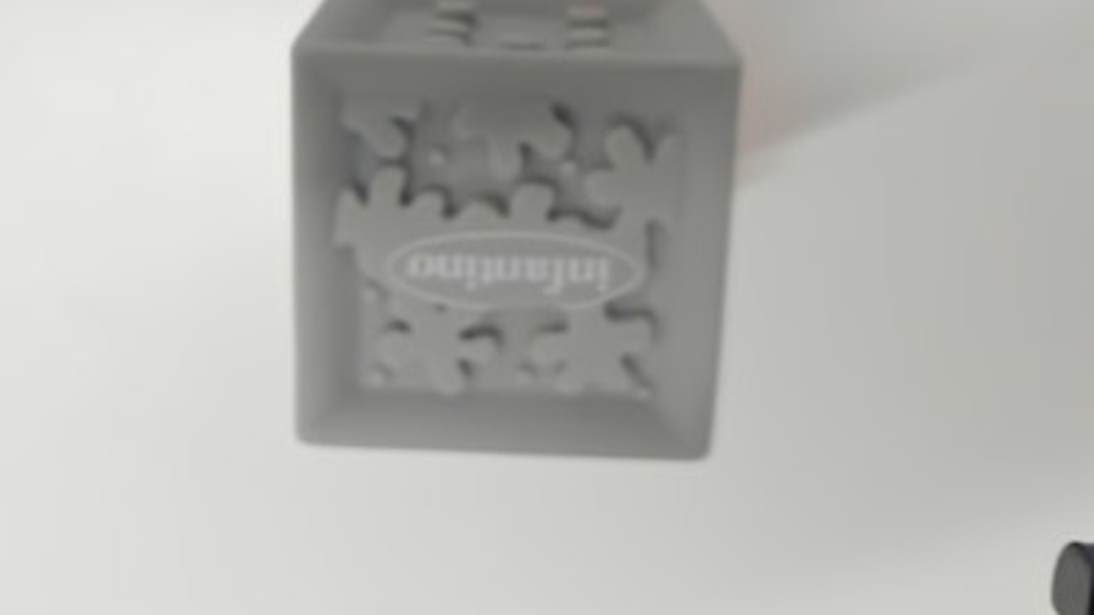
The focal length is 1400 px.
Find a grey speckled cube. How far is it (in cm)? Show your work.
Location: (513, 153)
Edges: (294, 209), (725, 226)
Size in pixels = sqrt((725 - 294)^2 + (226 - 209)^2) = 431 px
Physical size ≈ 5.4 cm
Distance = focal length * physical size / size in pixels = 1400 * 5.4 / 431 = 17.5 cm
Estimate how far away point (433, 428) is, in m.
0.184
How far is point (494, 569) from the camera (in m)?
0.308
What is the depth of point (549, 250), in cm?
17.6
